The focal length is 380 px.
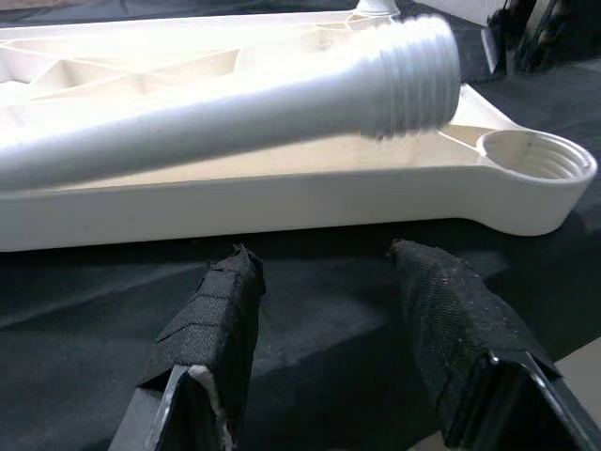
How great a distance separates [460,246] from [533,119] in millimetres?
188

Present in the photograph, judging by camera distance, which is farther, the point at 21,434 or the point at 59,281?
the point at 59,281

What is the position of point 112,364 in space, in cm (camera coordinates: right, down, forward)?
(-7.7, 5.6, 15.4)

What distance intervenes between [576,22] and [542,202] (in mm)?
104

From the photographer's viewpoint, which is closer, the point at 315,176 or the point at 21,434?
the point at 21,434

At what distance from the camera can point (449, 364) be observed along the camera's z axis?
0.07 m

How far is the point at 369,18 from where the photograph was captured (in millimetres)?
423

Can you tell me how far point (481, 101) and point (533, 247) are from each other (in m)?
0.13

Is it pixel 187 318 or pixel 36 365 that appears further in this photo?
pixel 36 365

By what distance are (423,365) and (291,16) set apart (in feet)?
1.43

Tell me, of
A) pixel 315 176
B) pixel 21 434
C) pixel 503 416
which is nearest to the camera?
pixel 503 416

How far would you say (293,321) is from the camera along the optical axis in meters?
0.17

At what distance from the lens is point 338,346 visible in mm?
162

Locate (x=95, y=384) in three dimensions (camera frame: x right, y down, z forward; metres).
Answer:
(-0.080, 0.062, 0.147)

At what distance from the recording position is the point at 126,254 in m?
0.20

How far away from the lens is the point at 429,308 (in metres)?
0.08

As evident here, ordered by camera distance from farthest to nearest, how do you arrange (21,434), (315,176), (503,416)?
(315,176), (21,434), (503,416)

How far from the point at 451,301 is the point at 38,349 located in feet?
0.55

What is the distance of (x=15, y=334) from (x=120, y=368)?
0.181 feet

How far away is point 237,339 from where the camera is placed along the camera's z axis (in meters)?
0.07

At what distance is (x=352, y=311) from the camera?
174 millimetres

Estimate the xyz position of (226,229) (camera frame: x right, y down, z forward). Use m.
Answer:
(-0.041, 0.003, 0.204)

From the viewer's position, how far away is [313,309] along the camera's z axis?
0.571 feet
